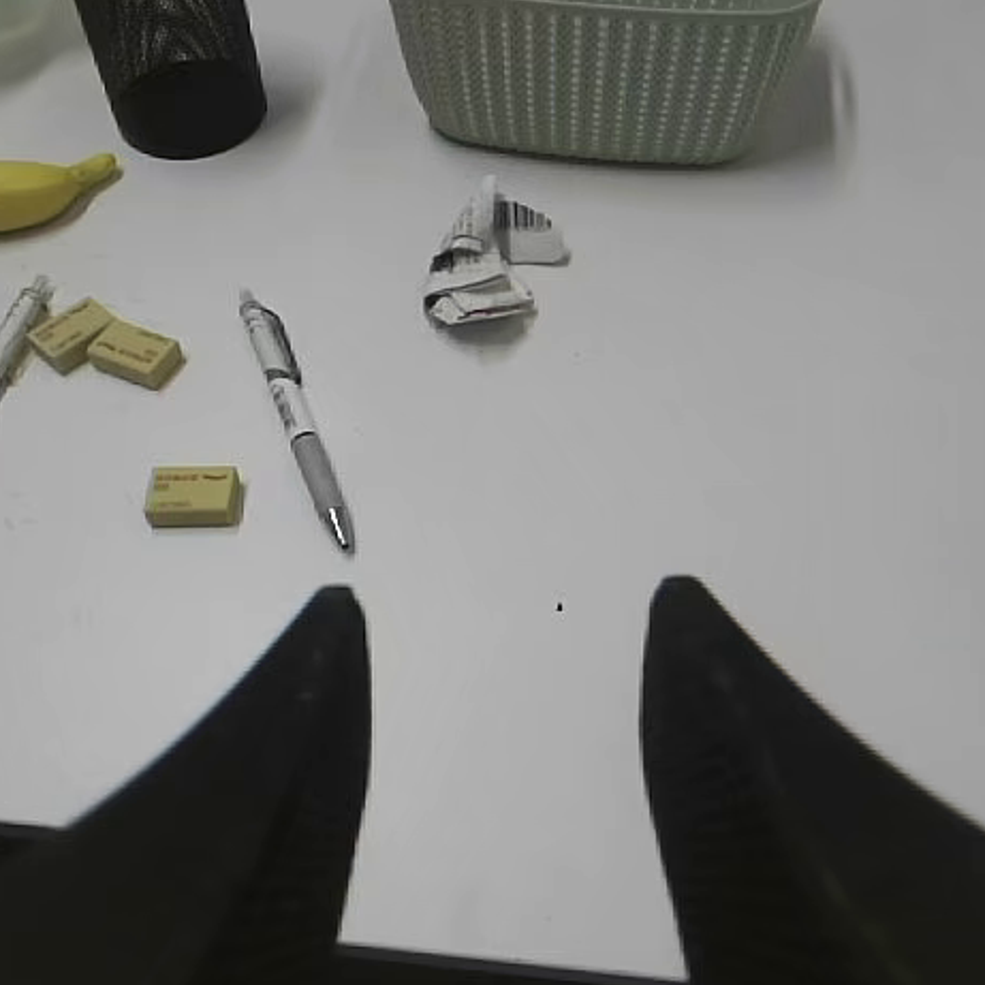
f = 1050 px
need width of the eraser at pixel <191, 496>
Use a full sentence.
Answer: The width of the eraser at pixel <191, 496> is 2.1 centimetres.
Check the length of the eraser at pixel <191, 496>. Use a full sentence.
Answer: In the real world, the longest dimension of the eraser at pixel <191, 496> is about 3.3 centimetres.
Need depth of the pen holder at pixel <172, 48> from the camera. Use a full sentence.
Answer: As far as I can tell, the pen holder at pixel <172, 48> is 46.6 centimetres from the camera.
